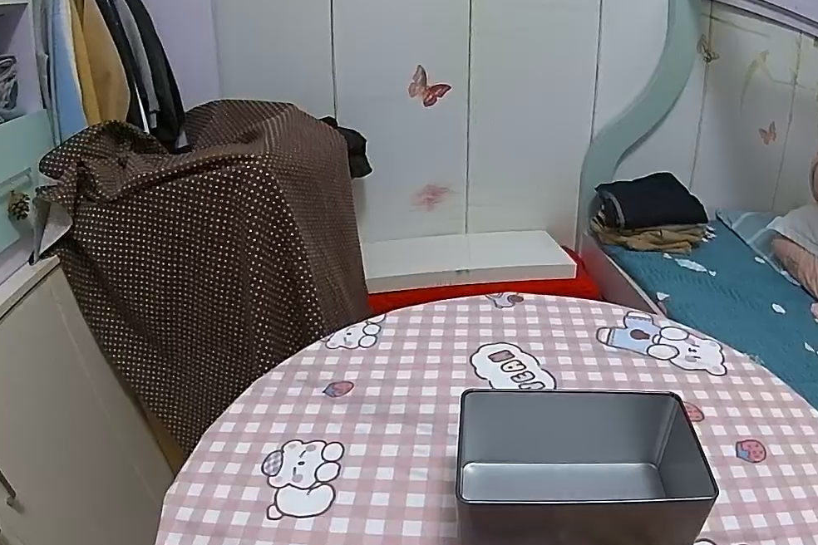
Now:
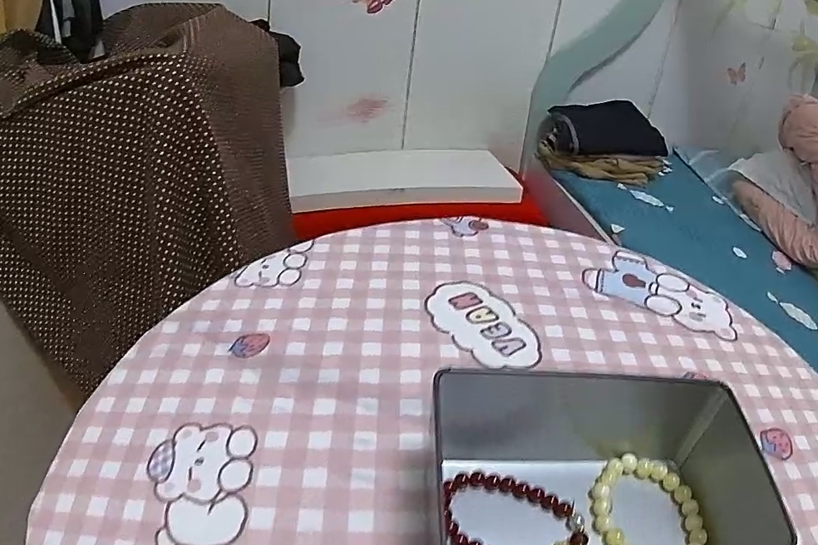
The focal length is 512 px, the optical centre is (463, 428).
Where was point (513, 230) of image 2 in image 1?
[543, 301]
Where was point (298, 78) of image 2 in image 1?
[367, 169]
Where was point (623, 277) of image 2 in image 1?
[631, 332]
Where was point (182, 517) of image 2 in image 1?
[287, 497]
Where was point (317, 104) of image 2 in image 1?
[385, 193]
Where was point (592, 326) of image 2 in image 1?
[600, 371]
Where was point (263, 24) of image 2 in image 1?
[332, 121]
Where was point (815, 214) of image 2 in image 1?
out of view
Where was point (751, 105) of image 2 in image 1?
[784, 162]
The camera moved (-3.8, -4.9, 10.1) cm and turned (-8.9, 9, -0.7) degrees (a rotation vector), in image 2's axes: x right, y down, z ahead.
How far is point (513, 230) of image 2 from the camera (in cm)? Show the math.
Match in image 1: (543, 301)
Lens distortion: too large to triangulate
Depth by eye ≈ 42.6 cm
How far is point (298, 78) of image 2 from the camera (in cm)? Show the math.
Match in image 1: (367, 169)
Lens distortion: too large to triangulate
Depth by eye ≈ 100.2 cm
